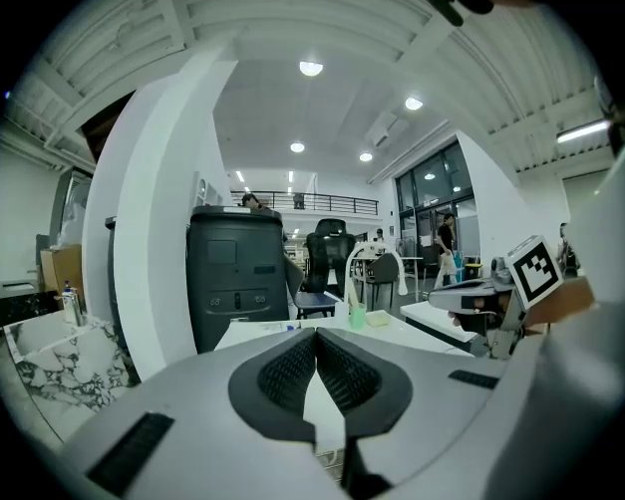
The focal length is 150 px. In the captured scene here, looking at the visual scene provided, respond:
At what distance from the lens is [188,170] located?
22.07 inches

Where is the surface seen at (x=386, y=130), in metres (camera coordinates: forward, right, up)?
(4.156, 2.556, 4.180)

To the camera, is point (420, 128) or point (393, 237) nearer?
point (420, 128)

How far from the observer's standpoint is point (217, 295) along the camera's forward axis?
67.8cm

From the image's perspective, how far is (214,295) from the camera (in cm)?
67.2

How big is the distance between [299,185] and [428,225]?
18.853 ft

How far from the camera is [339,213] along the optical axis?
21.788 feet

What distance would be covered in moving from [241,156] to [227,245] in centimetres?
676.6

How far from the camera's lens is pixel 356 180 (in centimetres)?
704.7

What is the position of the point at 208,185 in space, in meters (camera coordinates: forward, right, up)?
(2.032, -1.652, 1.034)

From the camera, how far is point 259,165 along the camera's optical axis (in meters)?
6.103

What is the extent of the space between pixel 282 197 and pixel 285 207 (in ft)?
1.853

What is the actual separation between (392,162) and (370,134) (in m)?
1.552

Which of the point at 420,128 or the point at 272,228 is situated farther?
the point at 420,128

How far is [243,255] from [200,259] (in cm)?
22.4

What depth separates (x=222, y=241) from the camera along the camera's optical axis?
707 mm

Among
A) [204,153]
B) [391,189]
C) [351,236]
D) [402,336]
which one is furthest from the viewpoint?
[391,189]

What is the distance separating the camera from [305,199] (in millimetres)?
6664

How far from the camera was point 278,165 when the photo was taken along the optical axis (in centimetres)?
624.4

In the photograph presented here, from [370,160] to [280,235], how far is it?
23.084 ft

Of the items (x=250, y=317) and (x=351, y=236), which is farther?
(x=351, y=236)

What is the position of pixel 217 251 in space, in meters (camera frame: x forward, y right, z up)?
(0.695, -0.482, -0.006)

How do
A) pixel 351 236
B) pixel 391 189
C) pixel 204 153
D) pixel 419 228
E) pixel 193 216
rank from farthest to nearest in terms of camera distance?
1. pixel 391 189
2. pixel 419 228
3. pixel 204 153
4. pixel 351 236
5. pixel 193 216
